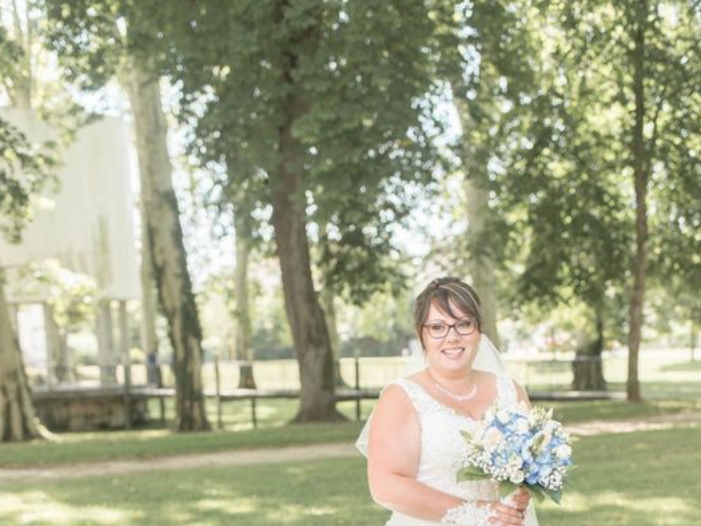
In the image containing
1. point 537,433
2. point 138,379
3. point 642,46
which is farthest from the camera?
point 138,379

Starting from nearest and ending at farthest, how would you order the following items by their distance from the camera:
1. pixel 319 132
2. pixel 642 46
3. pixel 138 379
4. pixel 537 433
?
pixel 537 433
pixel 319 132
pixel 642 46
pixel 138 379

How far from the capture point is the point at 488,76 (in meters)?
21.8

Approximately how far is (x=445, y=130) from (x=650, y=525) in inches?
429

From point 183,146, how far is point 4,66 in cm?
434

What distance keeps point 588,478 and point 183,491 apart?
4.53 meters

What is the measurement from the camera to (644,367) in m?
61.2

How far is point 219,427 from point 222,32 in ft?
32.3

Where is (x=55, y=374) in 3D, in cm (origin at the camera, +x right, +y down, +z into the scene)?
(-818, 309, 3416)

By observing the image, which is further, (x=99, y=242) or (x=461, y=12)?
(x=99, y=242)

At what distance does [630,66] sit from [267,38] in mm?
7873

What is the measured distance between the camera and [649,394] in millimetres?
35625

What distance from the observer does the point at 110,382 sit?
101ft

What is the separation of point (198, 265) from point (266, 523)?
1255 inches

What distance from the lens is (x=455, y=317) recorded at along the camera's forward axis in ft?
14.1

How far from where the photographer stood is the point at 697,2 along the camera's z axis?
22.6 meters

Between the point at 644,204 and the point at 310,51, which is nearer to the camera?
the point at 310,51

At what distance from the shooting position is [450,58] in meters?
19.5

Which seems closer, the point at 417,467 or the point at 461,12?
the point at 417,467

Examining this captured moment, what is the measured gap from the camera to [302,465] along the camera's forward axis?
52.8ft

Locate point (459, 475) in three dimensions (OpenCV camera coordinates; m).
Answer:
(0.37, 0.73, 4.19)

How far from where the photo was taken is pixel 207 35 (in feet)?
61.5

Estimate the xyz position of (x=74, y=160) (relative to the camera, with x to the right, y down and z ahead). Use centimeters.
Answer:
(-725, -268, 3231)
